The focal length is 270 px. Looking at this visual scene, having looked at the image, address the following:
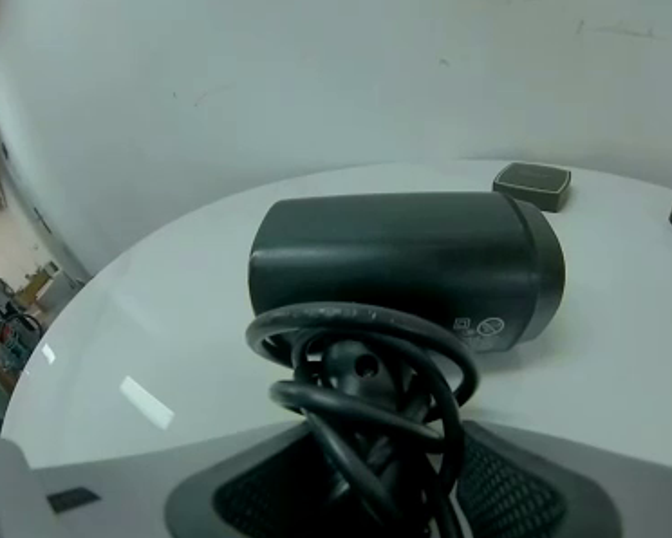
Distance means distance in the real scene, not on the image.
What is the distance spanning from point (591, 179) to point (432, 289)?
0.288 m

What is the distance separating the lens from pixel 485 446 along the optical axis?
0.064m

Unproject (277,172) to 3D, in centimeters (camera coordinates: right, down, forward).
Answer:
(-11.0, -17.7, 49.2)

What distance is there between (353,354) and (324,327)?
14 mm

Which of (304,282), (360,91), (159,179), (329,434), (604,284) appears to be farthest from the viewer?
(159,179)

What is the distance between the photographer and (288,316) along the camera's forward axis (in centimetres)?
8.7

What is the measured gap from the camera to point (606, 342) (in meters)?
0.101

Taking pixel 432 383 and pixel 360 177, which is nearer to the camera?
pixel 432 383

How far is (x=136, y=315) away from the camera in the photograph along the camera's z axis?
284mm

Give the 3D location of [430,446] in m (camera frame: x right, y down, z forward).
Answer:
(0.030, 0.060, 0.077)

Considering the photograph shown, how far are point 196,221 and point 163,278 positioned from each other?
159mm

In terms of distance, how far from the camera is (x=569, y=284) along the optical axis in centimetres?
13.6

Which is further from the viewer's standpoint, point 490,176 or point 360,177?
point 360,177

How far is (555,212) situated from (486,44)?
207 millimetres

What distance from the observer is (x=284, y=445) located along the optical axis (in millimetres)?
74

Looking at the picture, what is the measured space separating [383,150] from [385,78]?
0.099m

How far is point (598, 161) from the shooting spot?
0.737 ft

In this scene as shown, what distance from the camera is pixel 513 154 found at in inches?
11.08

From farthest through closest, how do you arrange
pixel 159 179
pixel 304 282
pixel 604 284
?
1. pixel 159 179
2. pixel 604 284
3. pixel 304 282

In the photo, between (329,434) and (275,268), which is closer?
(329,434)

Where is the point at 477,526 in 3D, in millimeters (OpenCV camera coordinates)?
(43, 86, 61)

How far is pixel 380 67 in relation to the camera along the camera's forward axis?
0.299m

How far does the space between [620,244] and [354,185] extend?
0.296 meters
